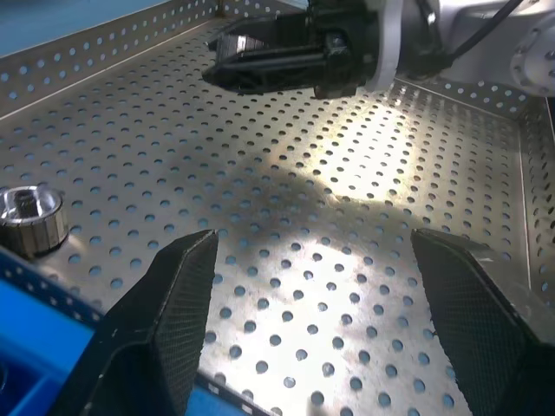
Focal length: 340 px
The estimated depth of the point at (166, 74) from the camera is 13.2 in.
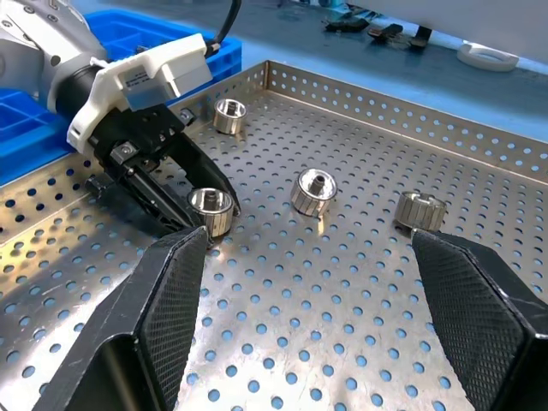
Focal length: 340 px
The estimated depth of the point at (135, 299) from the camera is 2.6 in.
